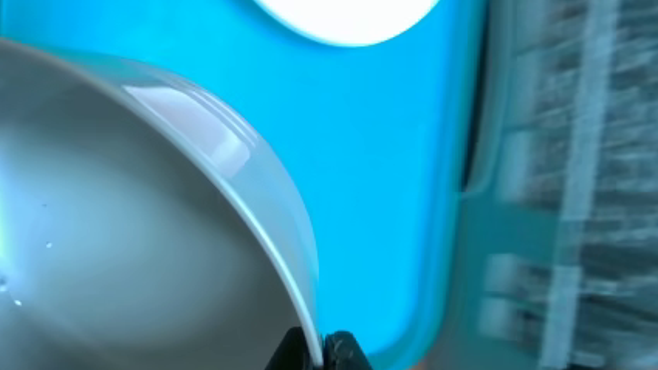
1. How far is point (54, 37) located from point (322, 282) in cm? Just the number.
20.6
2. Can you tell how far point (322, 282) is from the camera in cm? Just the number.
33.0
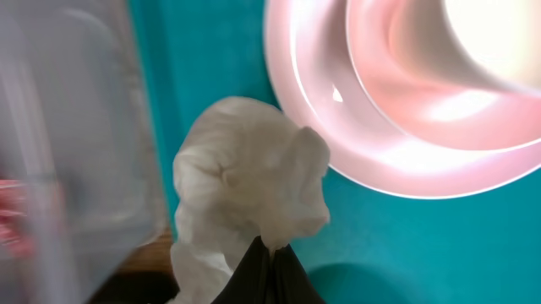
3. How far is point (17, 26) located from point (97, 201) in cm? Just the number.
13.3
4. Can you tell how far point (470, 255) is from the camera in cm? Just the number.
18.2
